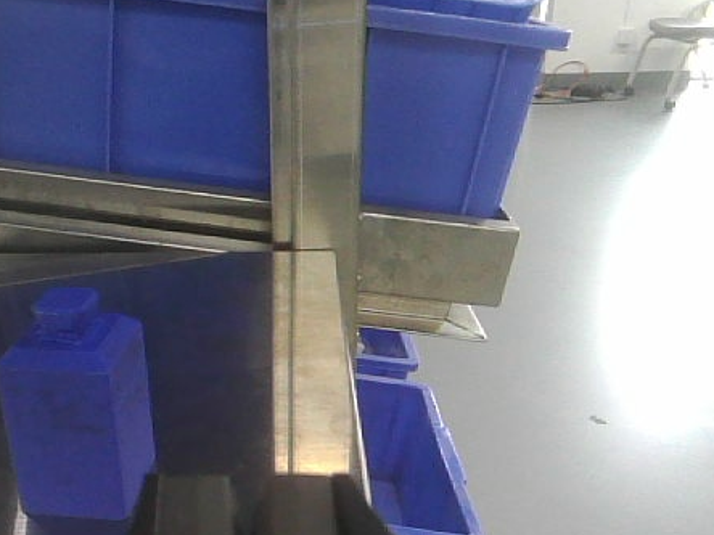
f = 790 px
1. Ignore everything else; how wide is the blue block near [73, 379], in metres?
roughly 0.057 m
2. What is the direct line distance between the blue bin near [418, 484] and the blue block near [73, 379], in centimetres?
roughly 95.1 cm
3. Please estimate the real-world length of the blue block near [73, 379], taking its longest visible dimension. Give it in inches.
roughly 3.7 in
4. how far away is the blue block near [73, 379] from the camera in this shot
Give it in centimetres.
roughly 29.5 cm
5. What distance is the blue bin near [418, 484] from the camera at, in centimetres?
roughly 116.4 cm
